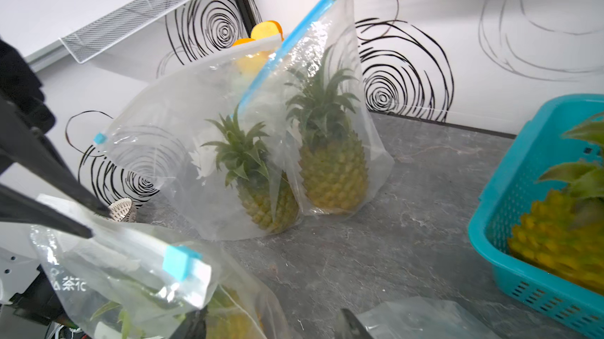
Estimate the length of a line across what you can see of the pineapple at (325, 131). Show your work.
Real size ≈ 21.3 cm
Edges: (317, 69), (336, 213)
Size in the image = sqrt((336 - 317)^2 + (213 - 69)^2) = 145 px
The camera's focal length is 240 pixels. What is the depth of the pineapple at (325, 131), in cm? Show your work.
Distance from the camera = focal length * real size / size in the image = 240 * 21.3 / 145 = 35.3 cm
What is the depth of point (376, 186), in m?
0.415
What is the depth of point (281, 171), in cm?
35.4
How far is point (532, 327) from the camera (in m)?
0.251
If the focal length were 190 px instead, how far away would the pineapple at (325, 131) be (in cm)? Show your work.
Distance from the camera = focal length * real size / size in the image = 190 * 21.3 / 145 = 27.9 cm
